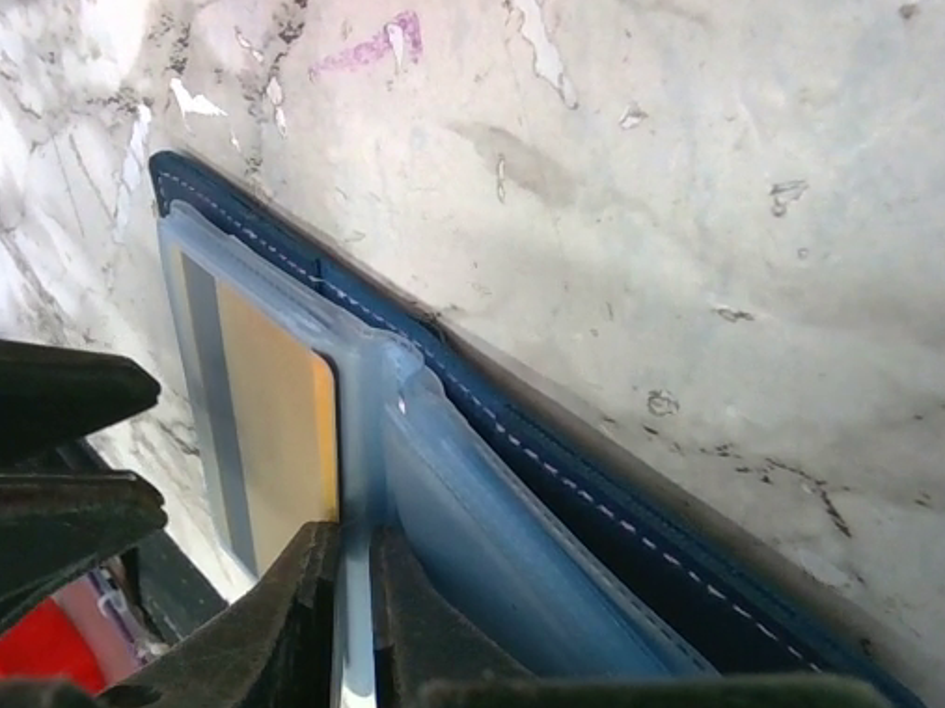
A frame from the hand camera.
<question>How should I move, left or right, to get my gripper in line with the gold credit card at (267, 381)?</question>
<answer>left</answer>
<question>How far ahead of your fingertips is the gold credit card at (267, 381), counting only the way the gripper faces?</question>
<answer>21 mm</answer>
